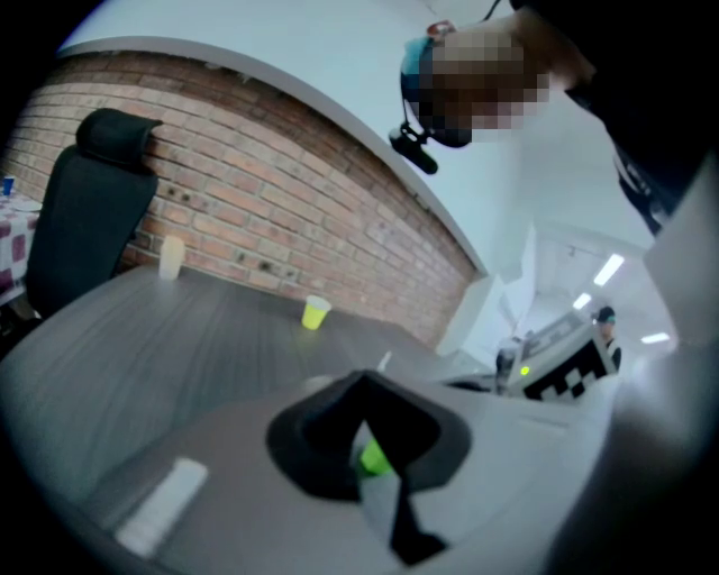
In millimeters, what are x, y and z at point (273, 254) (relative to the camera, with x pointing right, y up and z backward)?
(-294, 112, -534)

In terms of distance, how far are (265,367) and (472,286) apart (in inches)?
60.52

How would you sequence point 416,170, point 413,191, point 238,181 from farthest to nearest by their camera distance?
point 413,191 > point 416,170 > point 238,181

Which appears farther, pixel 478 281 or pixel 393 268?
pixel 478 281

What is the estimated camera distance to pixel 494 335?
2.38m

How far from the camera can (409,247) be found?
32.57 inches

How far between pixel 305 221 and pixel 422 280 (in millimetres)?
720

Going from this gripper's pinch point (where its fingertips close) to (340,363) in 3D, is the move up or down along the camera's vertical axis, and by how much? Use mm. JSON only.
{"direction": "down", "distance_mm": 123}

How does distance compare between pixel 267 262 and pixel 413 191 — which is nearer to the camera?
pixel 267 262

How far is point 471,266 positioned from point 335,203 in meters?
1.20

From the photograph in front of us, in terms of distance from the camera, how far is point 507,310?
2.22 metres

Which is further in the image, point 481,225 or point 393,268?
point 481,225

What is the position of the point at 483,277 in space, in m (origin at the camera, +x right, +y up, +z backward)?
(1.038, 0.079, -1.245)

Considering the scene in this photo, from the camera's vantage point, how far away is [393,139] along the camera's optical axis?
19.0cm

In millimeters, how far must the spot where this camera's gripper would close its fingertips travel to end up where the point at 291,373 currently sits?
231

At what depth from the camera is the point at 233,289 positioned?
0.44 m

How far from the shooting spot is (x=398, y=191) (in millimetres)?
687

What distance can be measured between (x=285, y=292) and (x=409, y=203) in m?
0.67

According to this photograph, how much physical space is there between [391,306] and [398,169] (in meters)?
0.65

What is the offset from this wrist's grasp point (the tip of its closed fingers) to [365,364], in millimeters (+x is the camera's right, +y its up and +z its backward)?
(6, -145, -303)

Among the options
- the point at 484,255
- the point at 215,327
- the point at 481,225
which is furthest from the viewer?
the point at 484,255

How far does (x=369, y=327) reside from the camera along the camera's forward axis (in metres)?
0.70

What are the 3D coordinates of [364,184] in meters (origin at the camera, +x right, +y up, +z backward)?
(0.017, 0.404, -0.606)

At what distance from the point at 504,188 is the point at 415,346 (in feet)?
4.50

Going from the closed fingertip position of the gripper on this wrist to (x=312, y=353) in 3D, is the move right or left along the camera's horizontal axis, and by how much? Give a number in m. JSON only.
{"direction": "left", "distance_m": 0.115}

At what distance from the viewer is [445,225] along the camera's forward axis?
844 millimetres

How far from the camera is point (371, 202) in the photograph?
647 millimetres
